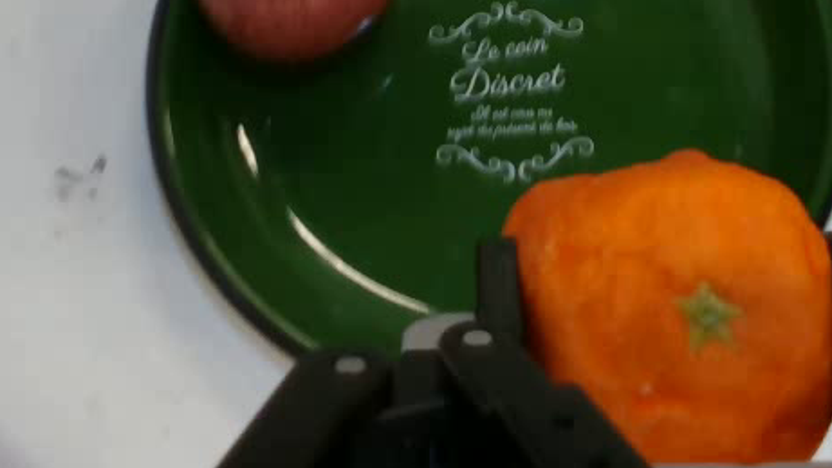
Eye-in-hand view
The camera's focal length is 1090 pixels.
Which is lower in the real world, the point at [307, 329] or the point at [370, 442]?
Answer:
The point at [307, 329] is lower.
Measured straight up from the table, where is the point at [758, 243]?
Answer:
Its height is 7.9 in.
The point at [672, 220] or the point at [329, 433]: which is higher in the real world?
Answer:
It's the point at [329, 433].
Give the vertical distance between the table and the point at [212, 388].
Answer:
It's 0.0 in up.
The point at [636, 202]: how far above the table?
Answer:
Its height is 7.7 in.
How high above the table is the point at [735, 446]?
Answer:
Its height is 8.0 in.
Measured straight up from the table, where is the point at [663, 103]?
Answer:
It's 0.0 in up.
